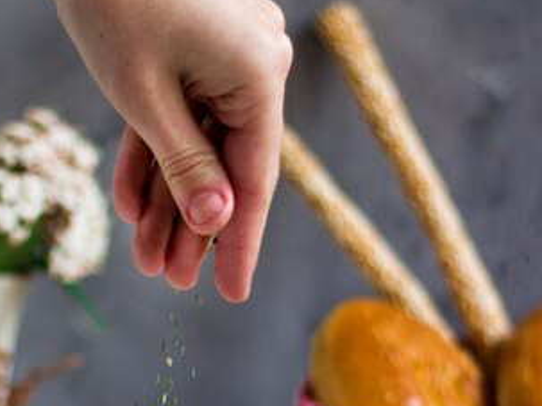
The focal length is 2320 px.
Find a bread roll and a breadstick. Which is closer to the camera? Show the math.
Bread roll: pixel (399, 378), depth: about 95.8 cm
Breadstick: pixel (415, 174), depth: about 110.1 cm
Compare the depths: 95.8 < 110.1
Closer: bread roll
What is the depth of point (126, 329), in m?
1.16
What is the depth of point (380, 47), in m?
1.14
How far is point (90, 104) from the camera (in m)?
1.14
